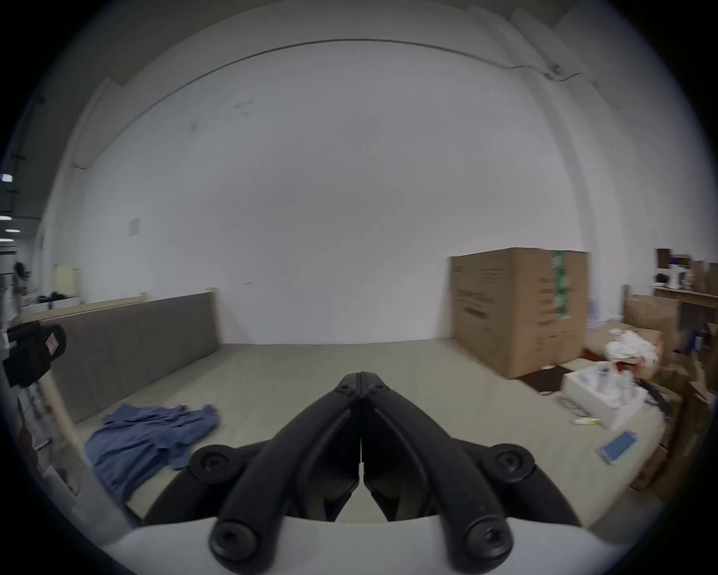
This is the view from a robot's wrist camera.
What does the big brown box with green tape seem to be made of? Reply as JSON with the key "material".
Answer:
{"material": "cardboard"}
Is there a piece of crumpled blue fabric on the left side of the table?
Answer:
Yes, there is.
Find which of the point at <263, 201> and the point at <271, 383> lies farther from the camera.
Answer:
The point at <263, 201>
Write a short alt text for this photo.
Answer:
Robot gripper facing a cluttered table by a white wall
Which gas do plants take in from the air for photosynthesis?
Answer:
Carbon dioxide
